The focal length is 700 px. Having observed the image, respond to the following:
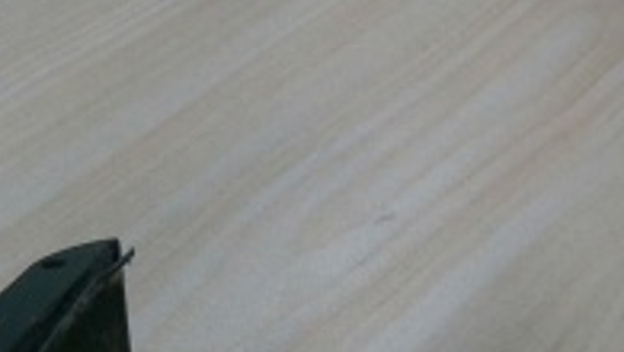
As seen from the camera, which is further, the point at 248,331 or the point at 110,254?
the point at 248,331

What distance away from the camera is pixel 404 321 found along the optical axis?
5.11 inches

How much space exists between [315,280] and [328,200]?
0.019m

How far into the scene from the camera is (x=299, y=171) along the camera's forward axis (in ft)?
0.490

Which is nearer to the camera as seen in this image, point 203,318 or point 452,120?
point 203,318

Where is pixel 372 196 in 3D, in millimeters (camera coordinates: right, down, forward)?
(13, 5, 146)

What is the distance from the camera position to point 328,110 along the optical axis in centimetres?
16.0

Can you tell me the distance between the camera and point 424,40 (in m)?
0.174

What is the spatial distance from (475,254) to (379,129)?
36mm

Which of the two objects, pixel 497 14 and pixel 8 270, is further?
pixel 497 14

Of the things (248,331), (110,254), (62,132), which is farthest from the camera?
(62,132)

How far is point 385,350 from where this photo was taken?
12.6 centimetres

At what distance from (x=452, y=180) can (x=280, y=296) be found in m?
0.046

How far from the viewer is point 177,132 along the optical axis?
0.155 m

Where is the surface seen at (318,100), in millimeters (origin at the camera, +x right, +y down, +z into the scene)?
(2, -17, 161)

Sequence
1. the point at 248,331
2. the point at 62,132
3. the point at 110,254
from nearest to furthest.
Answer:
the point at 110,254 → the point at 248,331 → the point at 62,132

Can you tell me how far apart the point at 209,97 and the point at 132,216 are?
35 mm

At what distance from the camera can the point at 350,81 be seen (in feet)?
0.540

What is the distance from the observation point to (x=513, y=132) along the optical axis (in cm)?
15.7

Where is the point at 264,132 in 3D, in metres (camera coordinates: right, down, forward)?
(-0.010, -0.009, 0.155)

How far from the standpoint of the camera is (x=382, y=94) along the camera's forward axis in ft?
0.534

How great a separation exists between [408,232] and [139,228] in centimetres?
5.4

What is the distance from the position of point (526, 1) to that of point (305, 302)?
0.339 feet
